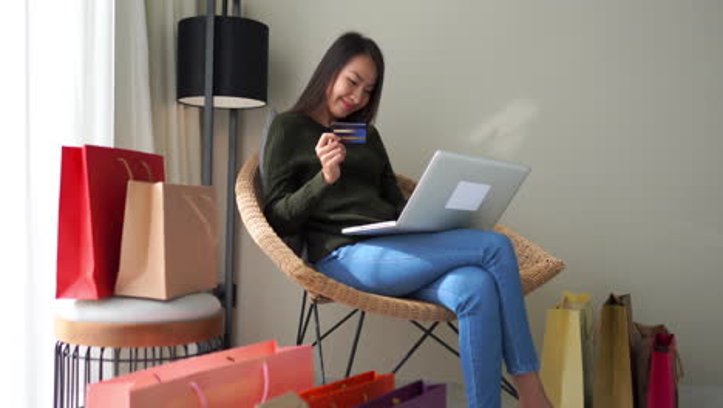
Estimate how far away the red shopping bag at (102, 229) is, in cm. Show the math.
Edge pixels: (100, 146), (100, 299)
True size ≈ 32.7 cm
Size in the image = 299 - 146 = 153 px
Focal length ≈ 650 px
Depth = focal length × true size / size in the image = 650 × 32.7 / 153 = 138.9 cm
